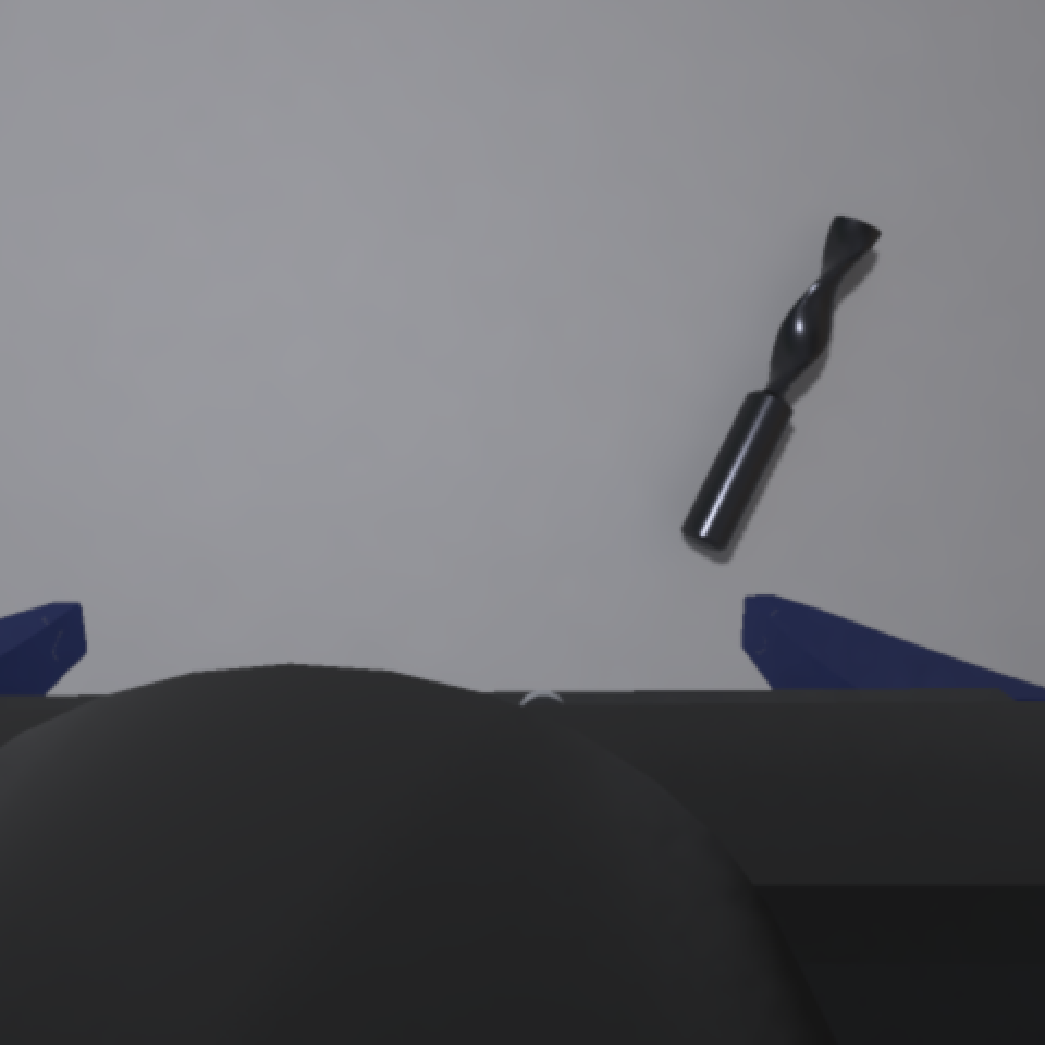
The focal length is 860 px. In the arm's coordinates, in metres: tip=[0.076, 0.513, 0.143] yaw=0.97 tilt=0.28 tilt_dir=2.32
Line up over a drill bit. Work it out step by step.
Drill bit: pixel (769, 406)
Spot straight below the gripper: (412, 591)
Offset right in the picture ≈ 0.086 m
Offset up in the picture ≈ 0.044 m
Picture right, in the arm's axes = (cos(yaw), sin(yaw)) = (cos(0.97), sin(0.97)) = (0.565, 0.825)
Picture up, in the arm's axes = (-sin(yaw), cos(yaw)) = (-0.825, 0.565)
Move = offset right · picture right + offset up · picture up = 0.086 · (0.565, 0.825) + 0.044 · (-0.825, 0.565) = (0.012, 0.096) m
Goal = tip + move = (0.076, 0.513) + (0.012, 0.096) = (0.088, 0.609) m
Distance to move = √(0.012² + 0.096²) = 0.097 m
Lined up to begin with (within 0.02 m)? 0.097 ≥ 0.02, so no
